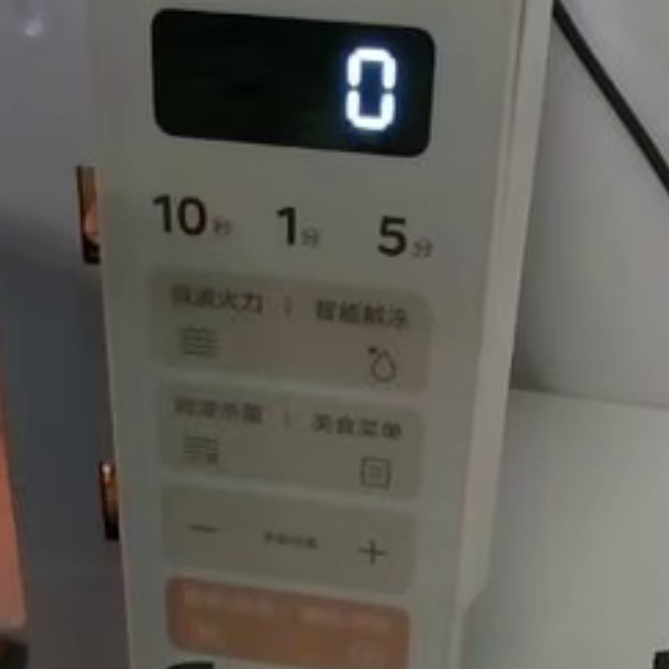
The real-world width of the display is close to 2.4 centimeters.
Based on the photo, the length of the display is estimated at 5.4 centimeters.
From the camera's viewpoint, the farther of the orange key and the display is the orange key.
